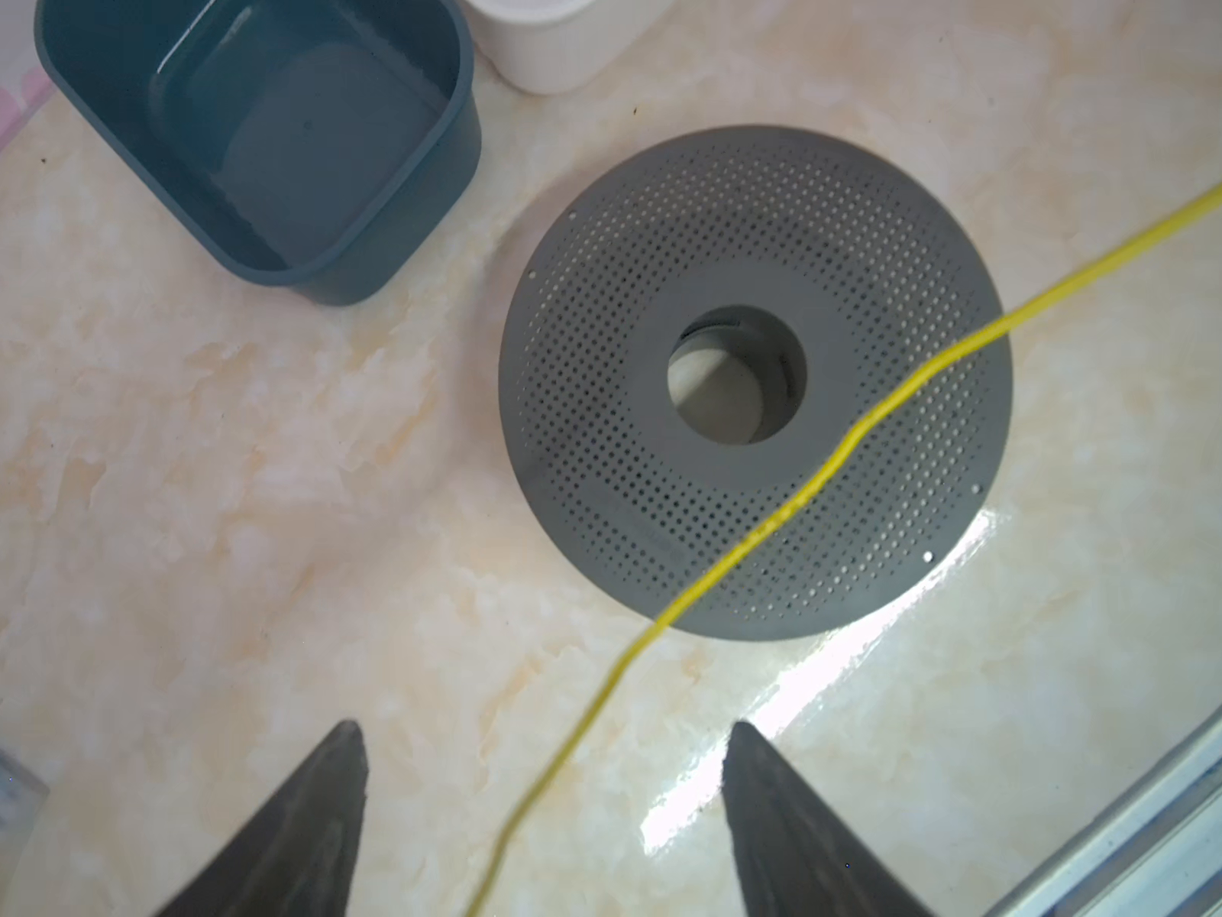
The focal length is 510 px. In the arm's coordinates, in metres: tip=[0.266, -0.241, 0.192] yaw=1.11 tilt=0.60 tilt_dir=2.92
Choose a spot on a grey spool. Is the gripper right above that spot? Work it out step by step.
Grey spool: pixel (754, 240)
Going straight down, the gripper lands at: (588, 603)
Offset right in the picture ≈ 0.074 m
Offset up in the picture ≈ 0.147 m
Picture right, in the arm's axes = (cos(yaw), sin(yaw)) = (cos(1.11), sin(1.11)) = (0.445, 0.896)
Picture up, in the arm's axes = (-sin(yaw), cos(yaw)) = (-0.896, 0.445)
Move = offset right * picture right + offset up * picture up = 0.074 * (0.445, 0.896) + 0.147 * (-0.896, 0.445) = (-0.099, 0.132) m
New position = tip + move = (0.266, -0.241) + (-0.099, 0.132) = (0.167, -0.109) m
Length of the move = sqrt((-0.099)^2 + 0.132^2) = 0.165 m
Lined up (within 0.02 m)? 0.165 >= 0.02, so no
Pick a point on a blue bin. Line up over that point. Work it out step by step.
Blue bin: pixel (292, 116)
Going straight down, the gripper lands at: (588, 603)
Offset right in the picture ≈ -0.182 m
Offset up in the picture ≈ 0.278 m
Picture right, in the arm's axes = (cos(yaw), sin(yaw)) = (cos(1.11), sin(1.11)) = (0.445, 0.896)
Picture up, in the arm's axes = (-sin(yaw), cos(yaw)) = (-0.896, 0.445)
Move = offset right * picture right + offset up * picture up = -0.182 * (0.445, 0.896) + 0.278 * (-0.896, 0.445) = (-0.330, -0.039) m
New position = tip + move = (0.266, -0.241) + (-0.330, -0.039) = (-0.064, -0.280) m
Length of the move = sqrt((-0.330)^2 + (-0.039)^2) = 0.332 m
Already lined up (within 0.02 m)? 0.332 >= 0.02, so no
